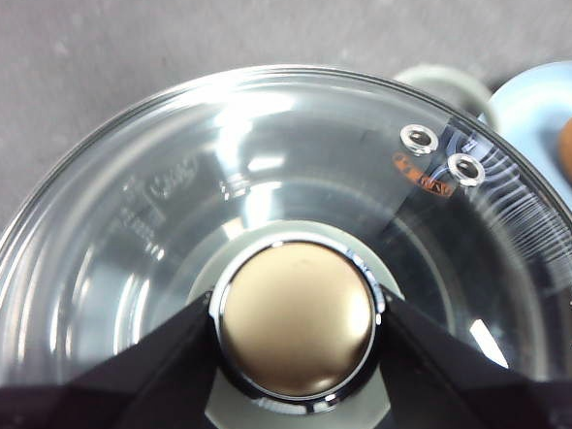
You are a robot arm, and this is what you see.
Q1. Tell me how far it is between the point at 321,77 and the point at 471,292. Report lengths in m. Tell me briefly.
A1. The distance of the point at 321,77 from the point at 471,292 is about 0.106 meters.

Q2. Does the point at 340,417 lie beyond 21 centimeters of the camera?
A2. no

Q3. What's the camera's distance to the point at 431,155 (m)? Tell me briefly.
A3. The depth of the point at 431,155 is 0.177 meters.

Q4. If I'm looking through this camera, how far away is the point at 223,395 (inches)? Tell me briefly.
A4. In camera coordinates, the point at 223,395 has a depth of 4.5 inches.

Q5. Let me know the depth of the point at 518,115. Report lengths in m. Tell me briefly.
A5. The camera is separated from the point at 518,115 by 0.361 meters.

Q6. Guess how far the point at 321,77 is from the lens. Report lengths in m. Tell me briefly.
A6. From the lens, the point at 321,77 is about 0.182 meters away.

